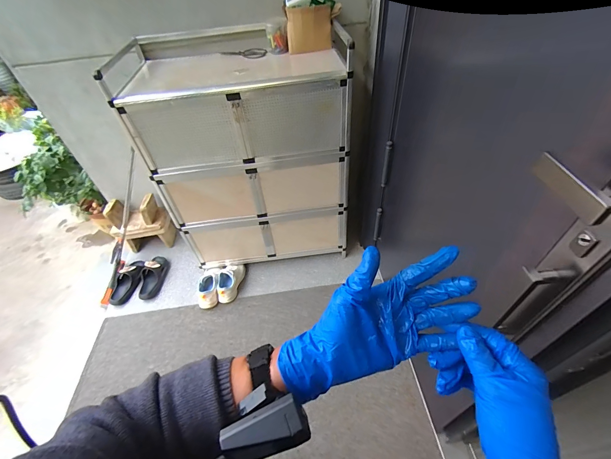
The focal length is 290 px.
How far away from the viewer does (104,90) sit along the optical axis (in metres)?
0.946

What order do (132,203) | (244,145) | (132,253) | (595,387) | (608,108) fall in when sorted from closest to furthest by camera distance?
(608,108)
(595,387)
(244,145)
(132,203)
(132,253)

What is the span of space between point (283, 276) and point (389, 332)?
1.365 m

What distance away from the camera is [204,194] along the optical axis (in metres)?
1.295

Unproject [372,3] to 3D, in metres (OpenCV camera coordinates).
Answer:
(0.268, -0.906, 1.181)

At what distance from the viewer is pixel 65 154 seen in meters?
1.737

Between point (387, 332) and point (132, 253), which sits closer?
point (387, 332)

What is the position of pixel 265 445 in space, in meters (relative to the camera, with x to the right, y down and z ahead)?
(-0.031, 0.169, 0.231)

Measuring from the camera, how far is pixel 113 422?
0.236 meters

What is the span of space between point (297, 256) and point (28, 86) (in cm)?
143.8

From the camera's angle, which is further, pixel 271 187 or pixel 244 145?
pixel 271 187

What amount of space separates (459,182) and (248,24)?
1.036 metres

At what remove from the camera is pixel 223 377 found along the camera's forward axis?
27.9 centimetres

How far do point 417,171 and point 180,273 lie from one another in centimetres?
136.2

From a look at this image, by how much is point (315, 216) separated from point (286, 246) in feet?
0.791

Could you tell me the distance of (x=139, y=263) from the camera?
1.710m

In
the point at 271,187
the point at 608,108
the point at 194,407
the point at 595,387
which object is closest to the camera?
the point at 194,407

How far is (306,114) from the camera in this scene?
1.072 m

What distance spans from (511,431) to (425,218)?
0.991m

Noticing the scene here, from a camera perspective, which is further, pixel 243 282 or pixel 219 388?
pixel 243 282

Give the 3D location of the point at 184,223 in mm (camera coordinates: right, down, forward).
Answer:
(-568, -26, 1381)

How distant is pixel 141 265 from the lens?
67.04 inches

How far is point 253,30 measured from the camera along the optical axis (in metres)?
1.226
